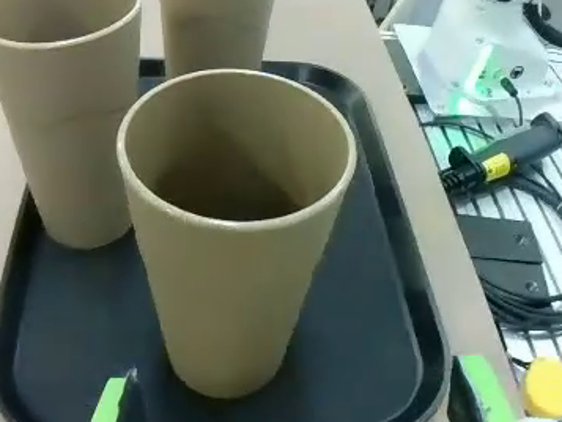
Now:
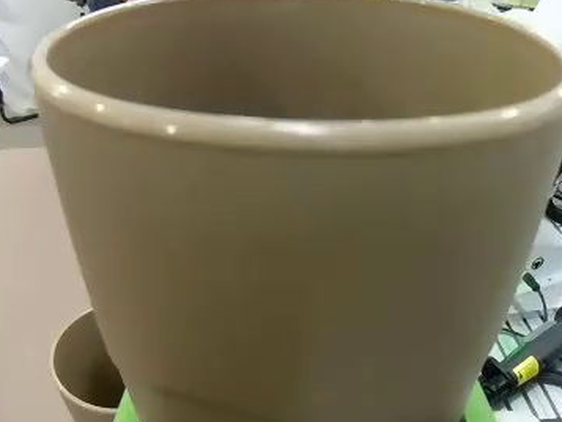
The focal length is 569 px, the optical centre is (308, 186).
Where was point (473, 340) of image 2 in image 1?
on the gripper
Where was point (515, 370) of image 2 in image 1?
[485, 164]
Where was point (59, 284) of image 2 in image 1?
hidden
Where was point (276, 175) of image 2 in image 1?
moved
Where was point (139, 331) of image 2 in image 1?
on the gripper
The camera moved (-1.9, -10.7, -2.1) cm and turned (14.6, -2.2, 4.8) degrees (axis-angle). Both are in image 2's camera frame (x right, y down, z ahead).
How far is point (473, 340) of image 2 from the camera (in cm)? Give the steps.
Same point in image 1: it moves with the camera, so can't triangulate
Depth ≈ 7.2 cm
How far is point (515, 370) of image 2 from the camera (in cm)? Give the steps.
Same point in image 1: (485, 164)
Lens distortion: too large to triangulate
Depth ≈ 63.4 cm
